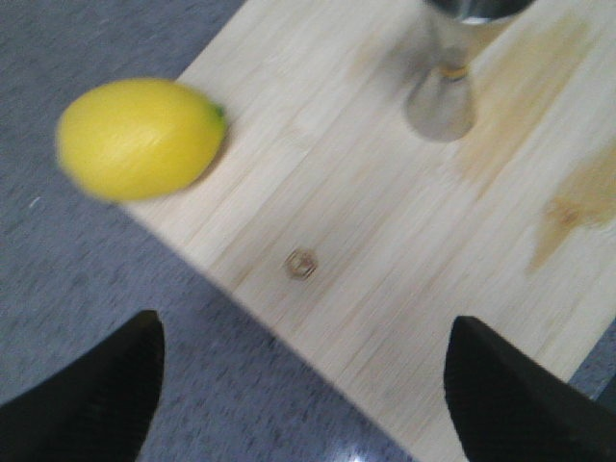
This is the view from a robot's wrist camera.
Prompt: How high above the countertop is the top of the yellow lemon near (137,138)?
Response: 8.1cm

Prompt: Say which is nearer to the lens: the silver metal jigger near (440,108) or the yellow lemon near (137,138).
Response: the yellow lemon

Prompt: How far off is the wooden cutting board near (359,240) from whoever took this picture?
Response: 26.4cm

